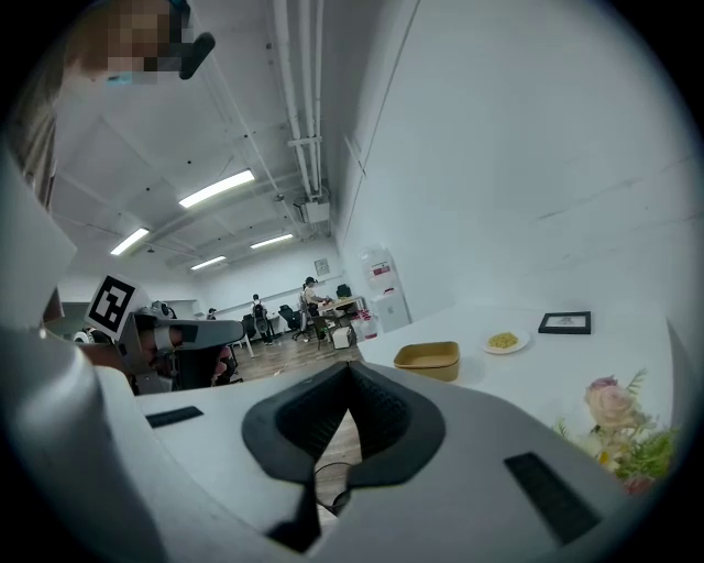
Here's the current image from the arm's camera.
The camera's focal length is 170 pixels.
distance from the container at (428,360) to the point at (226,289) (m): 6.00
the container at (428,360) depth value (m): 0.44
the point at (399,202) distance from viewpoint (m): 1.17
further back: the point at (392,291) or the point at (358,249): point at (358,249)
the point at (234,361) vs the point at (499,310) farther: point at (234,361)
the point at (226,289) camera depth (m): 4.66
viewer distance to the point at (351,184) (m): 2.15
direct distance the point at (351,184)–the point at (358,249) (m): 1.12
